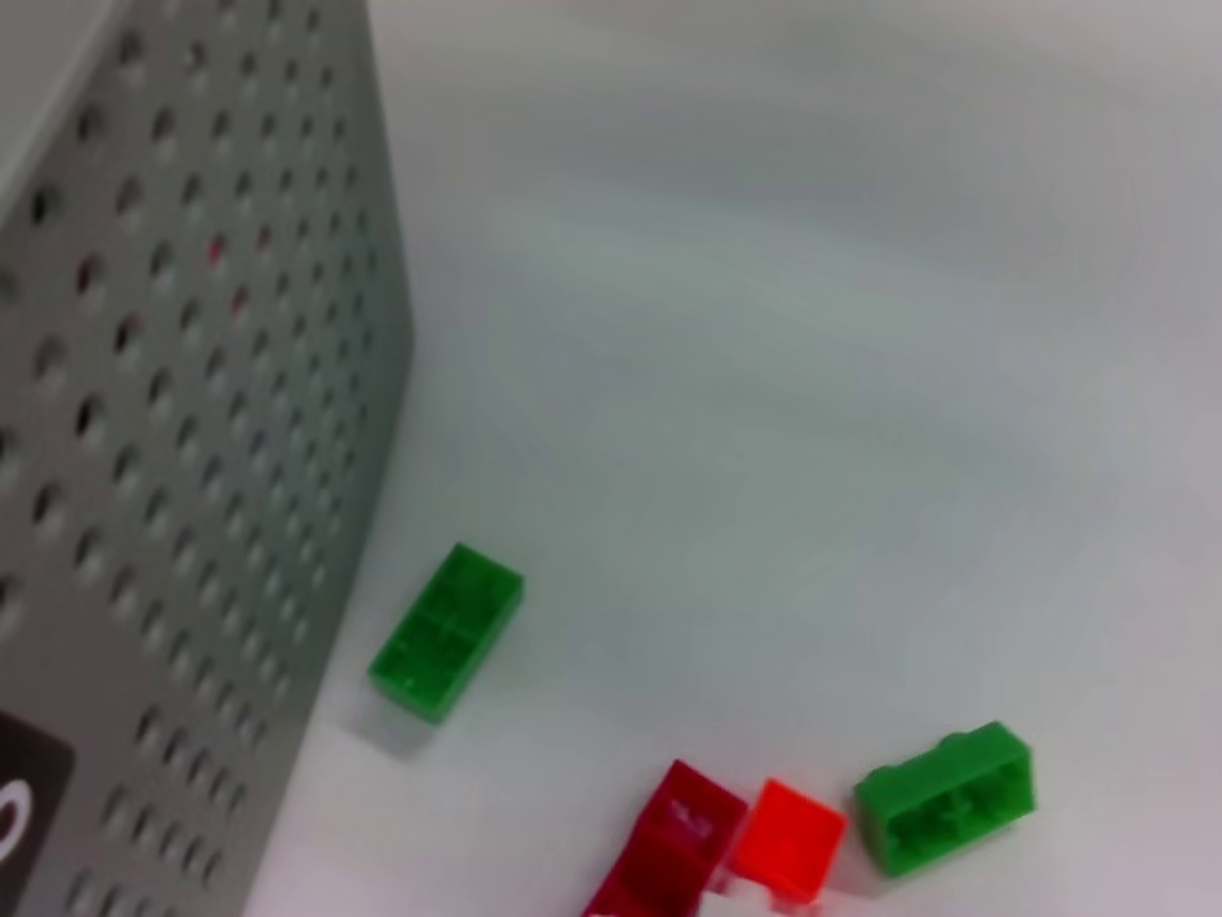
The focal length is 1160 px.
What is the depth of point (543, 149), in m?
0.294
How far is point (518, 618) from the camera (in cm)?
23.5
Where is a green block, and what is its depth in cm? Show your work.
Position in the image: (443, 627)
Opposite edges: (399, 704), (494, 561)
Size in pixels = √((494 − 399)² + (704 − 561)²) = 172 px
Actual size ≈ 3.3 cm
Distance from the camera = focal length × actual size ÷ size in pixels = 1160 × 3.3 ÷ 172 = 22.3 cm
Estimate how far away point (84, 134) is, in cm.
10.8
